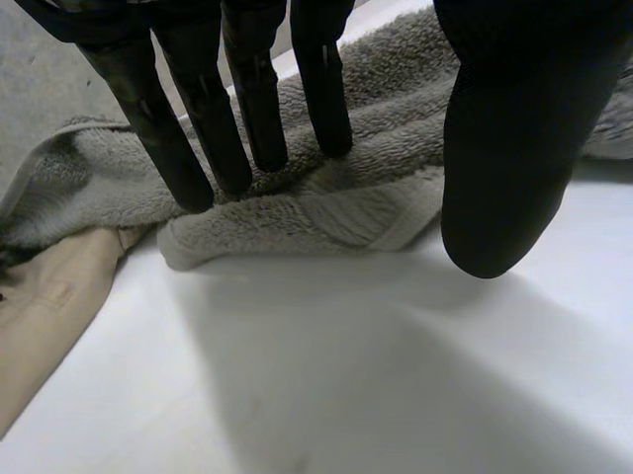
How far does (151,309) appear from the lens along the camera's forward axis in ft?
0.606

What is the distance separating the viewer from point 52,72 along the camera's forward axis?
0.516 m

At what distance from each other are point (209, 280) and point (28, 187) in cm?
13.6

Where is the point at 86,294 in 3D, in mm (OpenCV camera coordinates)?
(-124, 29, 207)

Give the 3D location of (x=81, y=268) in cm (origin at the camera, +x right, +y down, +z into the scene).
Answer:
(-13.4, 1.6, 21.8)

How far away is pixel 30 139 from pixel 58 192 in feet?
1.280

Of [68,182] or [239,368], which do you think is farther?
[68,182]

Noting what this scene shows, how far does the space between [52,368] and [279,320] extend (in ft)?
0.400

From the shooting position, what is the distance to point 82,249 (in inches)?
9.09

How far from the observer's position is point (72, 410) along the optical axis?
15.6 centimetres

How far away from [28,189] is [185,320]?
0.469ft

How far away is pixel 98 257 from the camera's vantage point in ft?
0.743

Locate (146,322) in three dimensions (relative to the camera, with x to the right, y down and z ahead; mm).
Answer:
(-79, 38, 179)

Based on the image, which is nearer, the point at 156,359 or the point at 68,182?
the point at 156,359

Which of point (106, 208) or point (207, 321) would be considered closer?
point (207, 321)

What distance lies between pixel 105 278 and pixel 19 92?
1.468 ft

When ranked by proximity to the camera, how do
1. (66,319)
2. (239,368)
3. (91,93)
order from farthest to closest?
(91,93), (66,319), (239,368)

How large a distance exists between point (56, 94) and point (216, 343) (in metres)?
0.543

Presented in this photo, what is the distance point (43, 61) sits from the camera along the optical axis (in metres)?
0.507

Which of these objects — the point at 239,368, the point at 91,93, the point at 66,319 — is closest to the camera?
the point at 239,368

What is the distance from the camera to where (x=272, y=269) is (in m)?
0.172

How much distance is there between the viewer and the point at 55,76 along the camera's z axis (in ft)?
1.699

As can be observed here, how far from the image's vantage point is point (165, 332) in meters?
0.169
